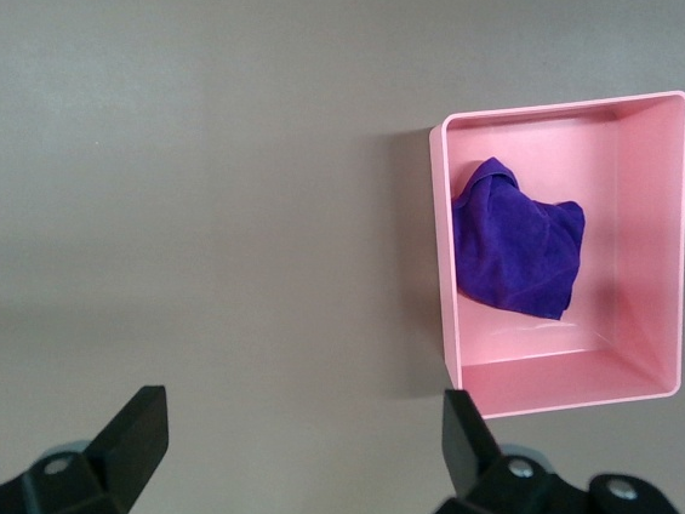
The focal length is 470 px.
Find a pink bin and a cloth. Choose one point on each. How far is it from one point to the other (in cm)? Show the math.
Pink bin: pixel (656, 240), depth ≈ 51.7 cm
Cloth: pixel (514, 255), depth ≈ 53.8 cm
Offset in the image plane ≈ 15.2 cm
Depth offset = 53.8 - 51.7 = 2.1 cm
Straight-line distance = √(offset in the image plane² + depth offset²) = √(15.2² + 2.1²) = 15.3 cm
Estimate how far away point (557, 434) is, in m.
0.622
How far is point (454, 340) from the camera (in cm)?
50.0
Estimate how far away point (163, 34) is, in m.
0.517
